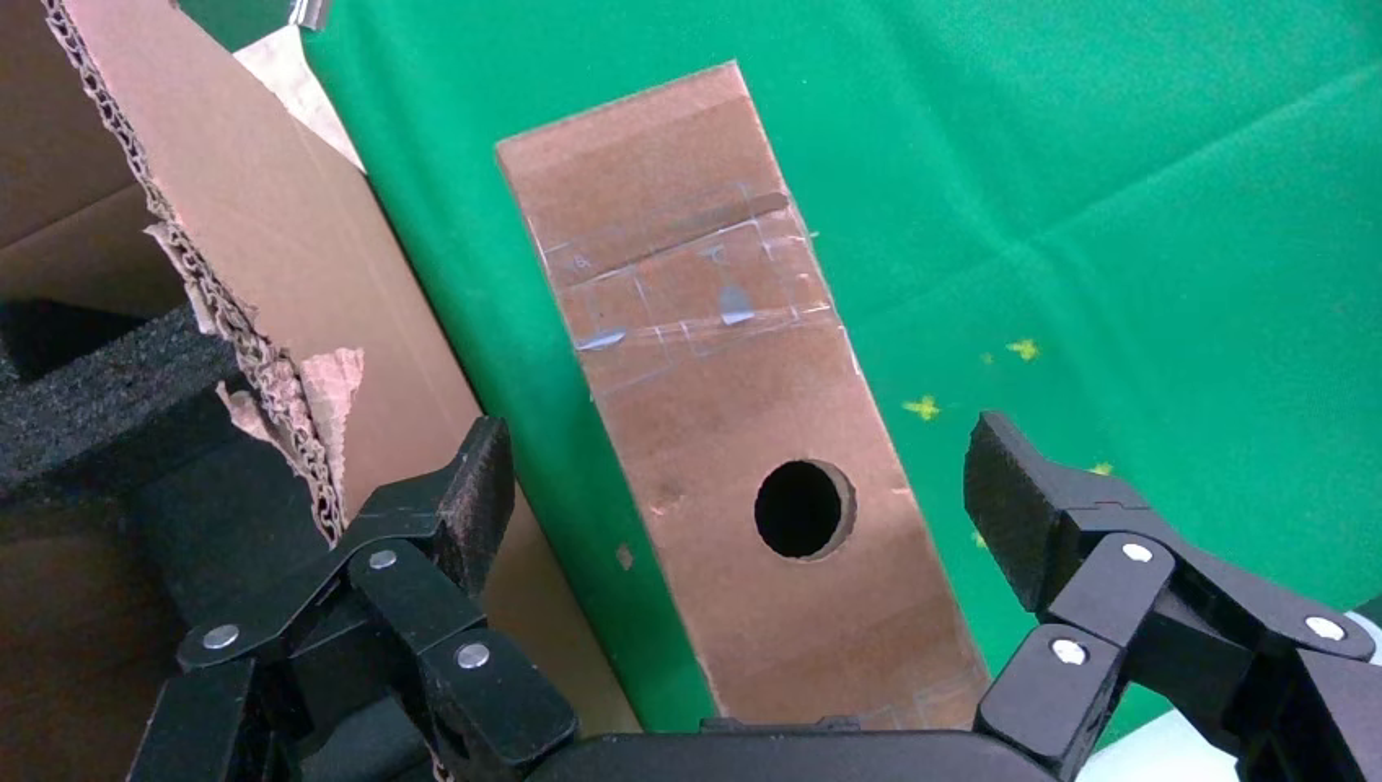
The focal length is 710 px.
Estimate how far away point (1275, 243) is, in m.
0.398
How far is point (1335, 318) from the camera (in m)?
0.402
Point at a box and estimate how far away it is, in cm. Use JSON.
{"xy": [734, 442], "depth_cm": 14.9}
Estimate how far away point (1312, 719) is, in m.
0.080
